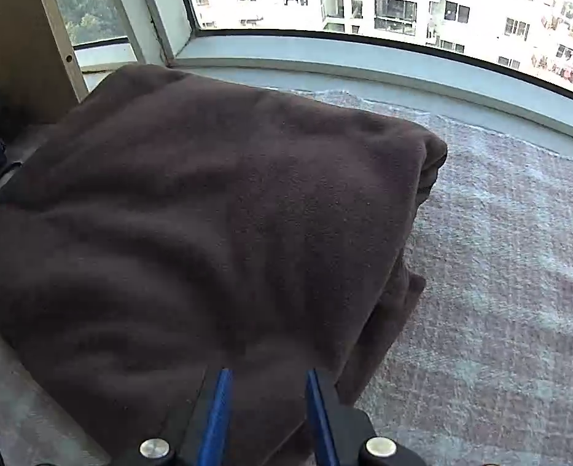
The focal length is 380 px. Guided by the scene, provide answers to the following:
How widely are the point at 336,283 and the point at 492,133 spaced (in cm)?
18.3

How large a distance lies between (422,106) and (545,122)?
0.350 ft

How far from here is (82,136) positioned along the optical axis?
22.2 centimetres

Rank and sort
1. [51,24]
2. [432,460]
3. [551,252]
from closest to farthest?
[432,460], [551,252], [51,24]

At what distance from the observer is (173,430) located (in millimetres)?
76

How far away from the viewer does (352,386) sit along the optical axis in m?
0.152

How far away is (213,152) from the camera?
20.2 centimetres

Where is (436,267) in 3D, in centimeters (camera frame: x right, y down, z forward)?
(7.7, 1.6, 18.4)

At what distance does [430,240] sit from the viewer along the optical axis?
0.194 meters

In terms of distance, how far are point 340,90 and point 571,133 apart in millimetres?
195

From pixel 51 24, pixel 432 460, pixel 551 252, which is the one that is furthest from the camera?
pixel 51 24

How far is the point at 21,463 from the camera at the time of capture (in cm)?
13.5

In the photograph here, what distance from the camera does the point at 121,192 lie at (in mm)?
196

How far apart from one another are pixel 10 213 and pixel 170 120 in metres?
0.124

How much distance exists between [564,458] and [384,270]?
5.05 inches

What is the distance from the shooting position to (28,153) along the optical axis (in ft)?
1.010

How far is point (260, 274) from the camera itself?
0.539 ft

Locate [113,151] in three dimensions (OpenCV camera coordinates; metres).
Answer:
(-0.102, -0.051, 0.208)

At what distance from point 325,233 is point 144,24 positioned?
0.314 m

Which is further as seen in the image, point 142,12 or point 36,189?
point 142,12

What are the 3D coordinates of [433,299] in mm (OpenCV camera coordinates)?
(73, 31, 174)

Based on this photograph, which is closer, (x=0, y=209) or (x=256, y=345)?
(x=256, y=345)
